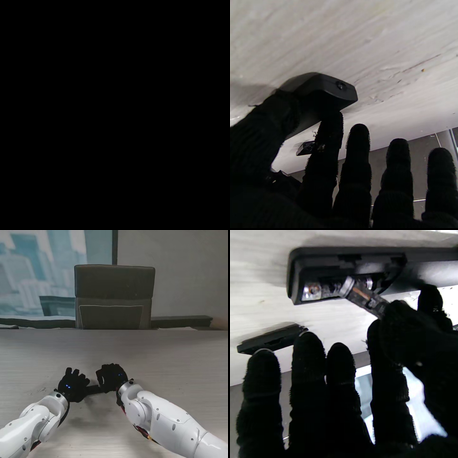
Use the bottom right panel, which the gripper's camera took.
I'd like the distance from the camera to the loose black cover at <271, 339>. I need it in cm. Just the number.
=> 15.6
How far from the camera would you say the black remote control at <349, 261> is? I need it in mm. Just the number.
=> 78
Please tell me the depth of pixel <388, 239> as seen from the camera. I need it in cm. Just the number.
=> 8.5
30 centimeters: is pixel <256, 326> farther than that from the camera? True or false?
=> False.
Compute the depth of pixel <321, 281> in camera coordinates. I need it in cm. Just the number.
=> 8.1
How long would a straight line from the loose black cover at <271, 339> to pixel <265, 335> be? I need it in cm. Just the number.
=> 0.6
